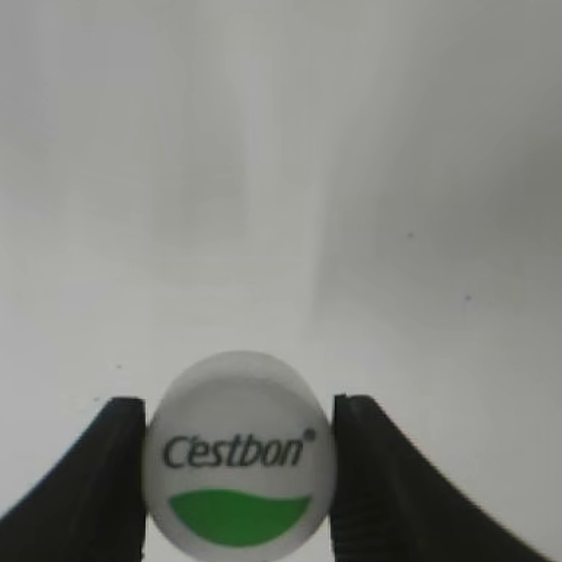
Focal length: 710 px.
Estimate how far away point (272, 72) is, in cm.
16.0
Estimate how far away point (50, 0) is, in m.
0.16
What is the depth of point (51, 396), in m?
0.19
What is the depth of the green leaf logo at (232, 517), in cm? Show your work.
Actual size ≈ 1.7 cm
Edges: (177, 514), (294, 522)
Apparent size = √((294 − 177)² + (522 − 514)²) = 117 px
Depth = focal length × actual size / apparent size = 710 × 1.7 / 117 = 10.3 cm
